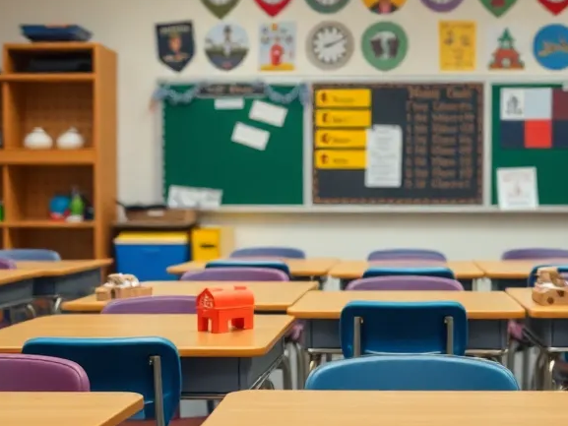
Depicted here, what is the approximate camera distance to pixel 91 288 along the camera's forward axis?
541 cm

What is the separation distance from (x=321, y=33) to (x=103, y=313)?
4.18m

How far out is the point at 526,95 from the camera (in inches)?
254

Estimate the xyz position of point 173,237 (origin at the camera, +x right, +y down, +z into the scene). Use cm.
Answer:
(-80, 18, 638)

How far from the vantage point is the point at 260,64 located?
267 inches

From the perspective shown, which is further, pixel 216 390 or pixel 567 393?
pixel 216 390

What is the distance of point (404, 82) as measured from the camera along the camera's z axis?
21.6 feet

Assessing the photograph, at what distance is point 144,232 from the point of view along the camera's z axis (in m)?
6.53

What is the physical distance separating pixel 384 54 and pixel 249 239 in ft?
5.97

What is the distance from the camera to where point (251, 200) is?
22.3 ft

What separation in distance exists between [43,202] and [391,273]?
144 inches

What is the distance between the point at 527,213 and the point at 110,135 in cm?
332

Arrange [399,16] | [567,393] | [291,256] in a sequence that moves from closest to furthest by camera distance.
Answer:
[567,393]
[291,256]
[399,16]

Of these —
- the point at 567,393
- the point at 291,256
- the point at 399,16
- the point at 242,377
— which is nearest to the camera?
the point at 567,393

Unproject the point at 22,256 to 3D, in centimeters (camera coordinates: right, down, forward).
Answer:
(-163, 28, 558)

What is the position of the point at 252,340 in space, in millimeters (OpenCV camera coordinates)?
(-87, 367, 2451)

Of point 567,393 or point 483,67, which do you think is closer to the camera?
point 567,393

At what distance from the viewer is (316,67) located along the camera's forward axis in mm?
6722

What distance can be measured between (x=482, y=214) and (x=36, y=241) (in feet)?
11.7

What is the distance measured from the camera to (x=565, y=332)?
2985mm

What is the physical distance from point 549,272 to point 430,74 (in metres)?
3.67

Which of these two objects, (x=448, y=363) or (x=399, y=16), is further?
(x=399, y=16)

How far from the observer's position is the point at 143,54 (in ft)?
22.8
